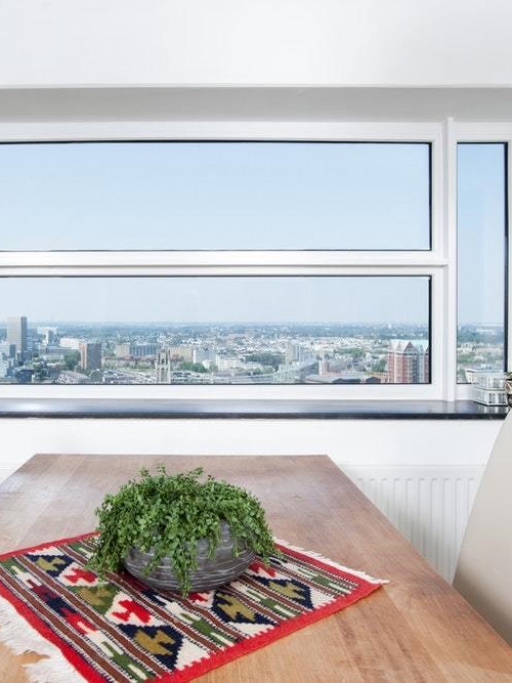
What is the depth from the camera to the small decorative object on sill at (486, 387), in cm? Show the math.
Opposite edges: (466, 376), (505, 376)
Actual size parallel to the image plane ≈ 15.4 cm
Apparent size = 505 − 466 = 39 px
Focal length ≈ 660 px
Distance = focal length × actual size ÷ apparent size = 660 × 15.4 ÷ 39 = 260.6 cm
